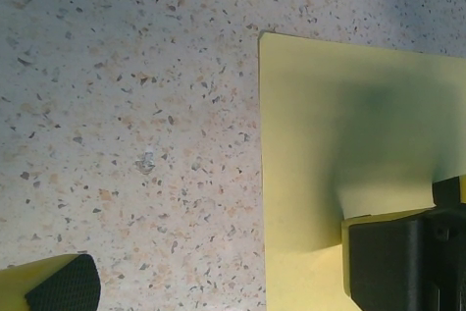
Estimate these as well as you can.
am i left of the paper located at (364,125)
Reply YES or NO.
YES
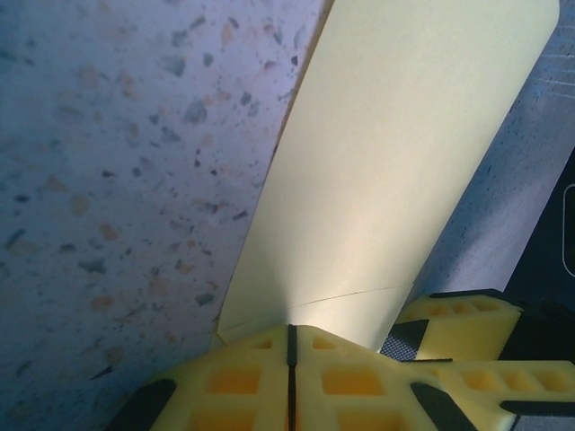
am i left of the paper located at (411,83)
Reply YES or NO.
YES
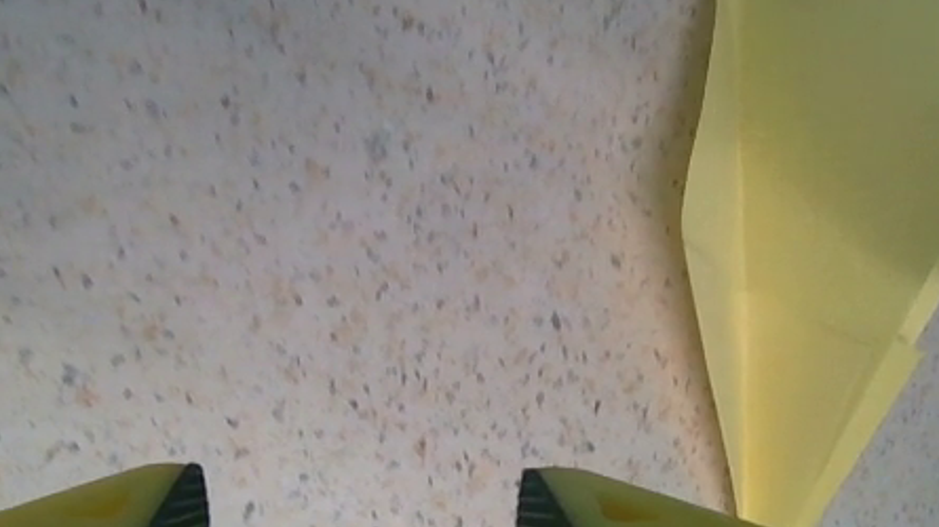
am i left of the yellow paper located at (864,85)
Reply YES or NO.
YES
